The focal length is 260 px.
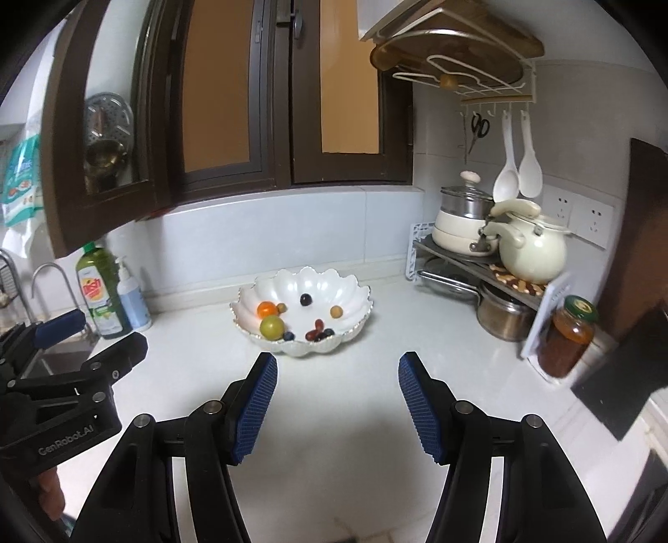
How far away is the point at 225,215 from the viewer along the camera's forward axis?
54.7 centimetres

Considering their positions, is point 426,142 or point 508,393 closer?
point 508,393

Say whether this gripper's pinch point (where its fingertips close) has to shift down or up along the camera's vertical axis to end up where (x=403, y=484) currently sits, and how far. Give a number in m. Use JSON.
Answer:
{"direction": "down", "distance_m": 0.204}

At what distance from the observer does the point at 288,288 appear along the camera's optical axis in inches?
24.11

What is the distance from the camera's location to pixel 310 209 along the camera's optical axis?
23.81 inches

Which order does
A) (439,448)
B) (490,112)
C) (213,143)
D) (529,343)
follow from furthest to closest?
(213,143) > (490,112) > (529,343) > (439,448)

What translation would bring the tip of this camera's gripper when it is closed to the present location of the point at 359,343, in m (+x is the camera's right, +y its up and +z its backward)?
(0.041, -0.072, -0.359)

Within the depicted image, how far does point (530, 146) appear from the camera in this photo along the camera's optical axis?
353 millimetres

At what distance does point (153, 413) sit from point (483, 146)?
876mm

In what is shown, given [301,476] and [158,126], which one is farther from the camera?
[158,126]

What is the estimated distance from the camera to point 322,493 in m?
0.232

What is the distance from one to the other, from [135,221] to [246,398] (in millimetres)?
634

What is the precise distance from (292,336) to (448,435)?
429 millimetres

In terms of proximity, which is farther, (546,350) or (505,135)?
(505,135)

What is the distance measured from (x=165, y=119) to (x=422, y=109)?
0.684 metres

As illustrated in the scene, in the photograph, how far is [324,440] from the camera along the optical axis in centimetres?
30.5

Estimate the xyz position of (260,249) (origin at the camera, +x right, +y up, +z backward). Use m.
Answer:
(-0.190, 0.091, -0.613)

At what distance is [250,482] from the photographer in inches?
9.37

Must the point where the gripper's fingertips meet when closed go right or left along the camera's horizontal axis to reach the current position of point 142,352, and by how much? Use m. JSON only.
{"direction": "left", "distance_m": 0.123}

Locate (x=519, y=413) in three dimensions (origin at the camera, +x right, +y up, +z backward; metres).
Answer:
(0.296, -0.205, -0.301)

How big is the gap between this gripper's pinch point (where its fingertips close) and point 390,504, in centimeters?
24.0

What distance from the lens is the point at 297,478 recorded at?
250mm

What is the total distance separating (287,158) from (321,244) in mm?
243

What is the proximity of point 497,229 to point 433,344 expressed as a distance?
10.23 inches

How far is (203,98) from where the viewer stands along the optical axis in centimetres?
50.4

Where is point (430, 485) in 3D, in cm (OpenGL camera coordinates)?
(11.4, -24.4, -23.1)

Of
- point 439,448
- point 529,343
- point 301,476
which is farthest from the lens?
point 529,343
